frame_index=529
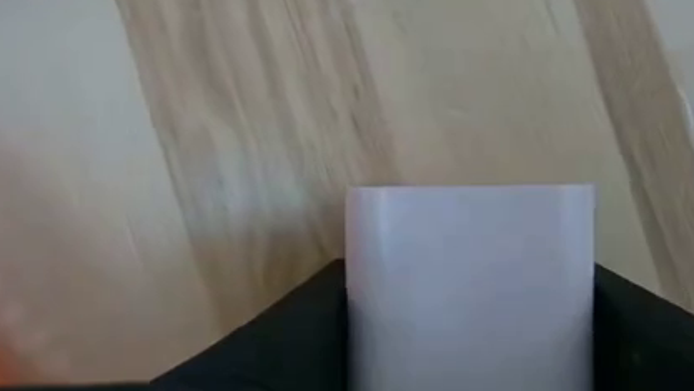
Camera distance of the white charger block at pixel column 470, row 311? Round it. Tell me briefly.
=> It's 8 centimeters away.
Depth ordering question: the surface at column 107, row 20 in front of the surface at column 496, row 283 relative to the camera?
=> nope
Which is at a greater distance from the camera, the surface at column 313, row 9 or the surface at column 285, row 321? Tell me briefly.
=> The surface at column 313, row 9.
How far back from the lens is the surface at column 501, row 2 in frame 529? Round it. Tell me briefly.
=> Approximately 11 centimeters.
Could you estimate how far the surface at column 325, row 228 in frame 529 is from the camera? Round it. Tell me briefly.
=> 12 centimeters, roughly.
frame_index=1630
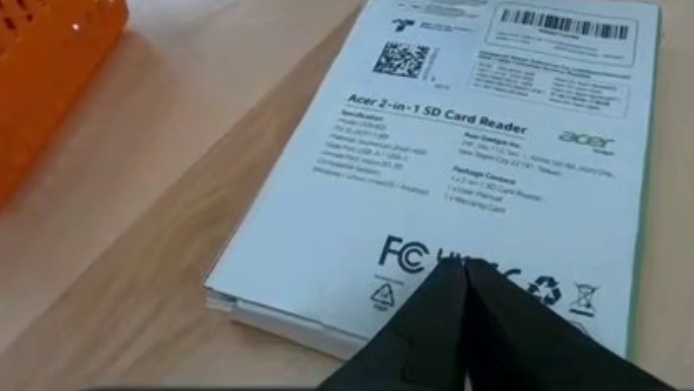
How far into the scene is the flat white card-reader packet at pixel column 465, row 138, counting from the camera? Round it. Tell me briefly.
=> Its depth is about 13 centimeters.
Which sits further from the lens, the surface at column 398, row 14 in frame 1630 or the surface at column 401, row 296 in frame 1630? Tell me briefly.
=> The surface at column 398, row 14 in frame 1630 is the farther one.
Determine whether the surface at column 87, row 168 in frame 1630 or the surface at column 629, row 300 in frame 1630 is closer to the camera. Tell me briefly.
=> That would be the surface at column 629, row 300 in frame 1630.
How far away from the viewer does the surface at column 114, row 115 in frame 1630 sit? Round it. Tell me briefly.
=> It's 17 centimeters away.
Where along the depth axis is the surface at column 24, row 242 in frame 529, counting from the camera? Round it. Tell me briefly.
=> It's roughly 13 centimeters from the lens.
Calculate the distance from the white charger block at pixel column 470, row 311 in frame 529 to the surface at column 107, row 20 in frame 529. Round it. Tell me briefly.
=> Roughly 10 centimeters.
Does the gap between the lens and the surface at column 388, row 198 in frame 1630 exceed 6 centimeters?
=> yep
